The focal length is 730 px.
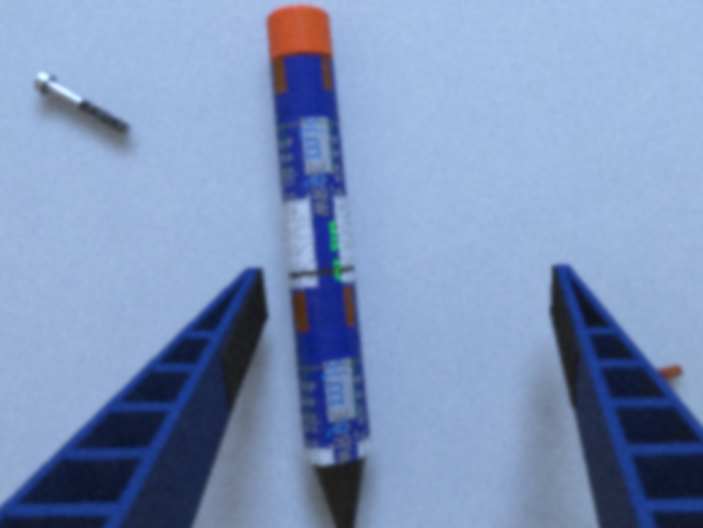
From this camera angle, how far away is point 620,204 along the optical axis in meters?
0.19

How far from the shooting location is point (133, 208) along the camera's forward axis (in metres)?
0.19

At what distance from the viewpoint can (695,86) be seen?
0.18 meters

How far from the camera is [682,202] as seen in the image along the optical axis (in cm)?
18.6

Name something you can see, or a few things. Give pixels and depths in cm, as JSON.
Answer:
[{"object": "bolt", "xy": [50, 84], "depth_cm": 18.7}, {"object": "marker", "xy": [319, 259], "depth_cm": 17.3}]

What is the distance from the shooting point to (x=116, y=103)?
0.19 metres

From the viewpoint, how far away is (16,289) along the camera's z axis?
19.2 cm

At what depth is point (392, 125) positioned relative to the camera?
0.617 feet
